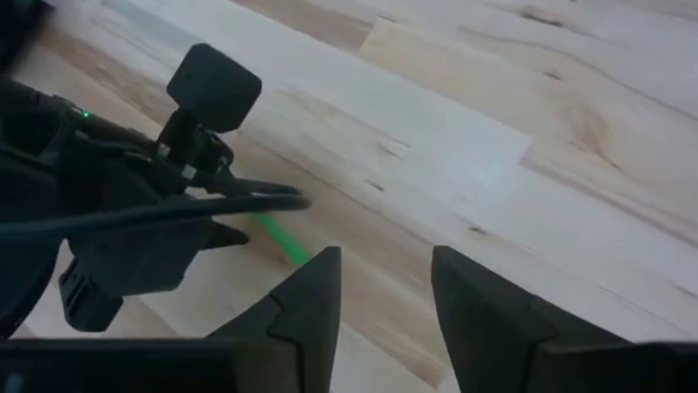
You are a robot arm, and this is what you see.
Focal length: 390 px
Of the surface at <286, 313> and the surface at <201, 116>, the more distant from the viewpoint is the surface at <201, 116>.
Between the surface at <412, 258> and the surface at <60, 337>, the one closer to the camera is the surface at <412, 258>.
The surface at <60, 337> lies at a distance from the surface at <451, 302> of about 40.6 cm.
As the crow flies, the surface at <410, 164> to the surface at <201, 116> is 14.4 cm.
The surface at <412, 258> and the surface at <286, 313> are 21.1 cm apart.
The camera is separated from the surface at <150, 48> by 37.7 cm.
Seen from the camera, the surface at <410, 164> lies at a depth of 28.2 cm.
